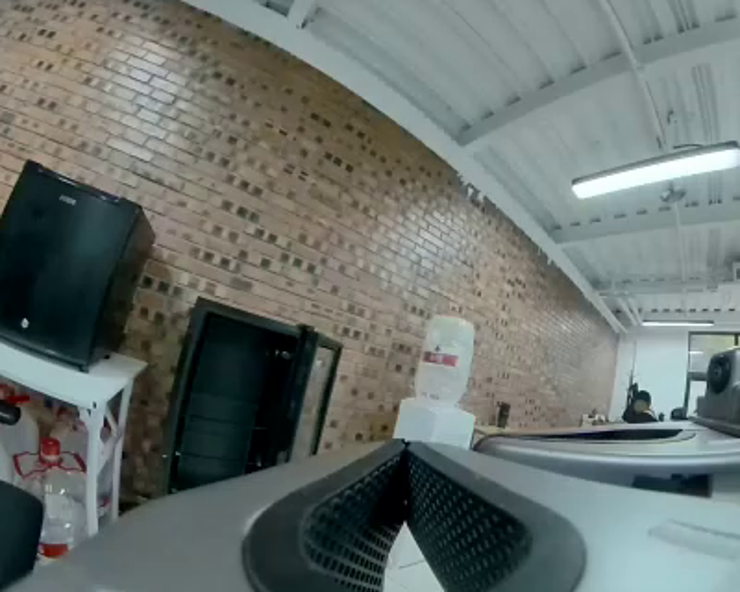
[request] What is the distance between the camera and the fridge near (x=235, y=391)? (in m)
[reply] ~1.029 m
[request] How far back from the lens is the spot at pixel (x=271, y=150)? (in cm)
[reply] ~122.9 cm
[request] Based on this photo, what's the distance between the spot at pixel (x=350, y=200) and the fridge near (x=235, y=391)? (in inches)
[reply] ~41.4 in
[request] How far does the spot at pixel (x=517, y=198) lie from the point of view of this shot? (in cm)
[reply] ~238.2 cm
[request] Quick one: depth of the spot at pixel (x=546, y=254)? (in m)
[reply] ~2.498 m
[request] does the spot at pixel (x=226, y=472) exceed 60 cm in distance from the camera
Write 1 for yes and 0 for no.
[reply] 1
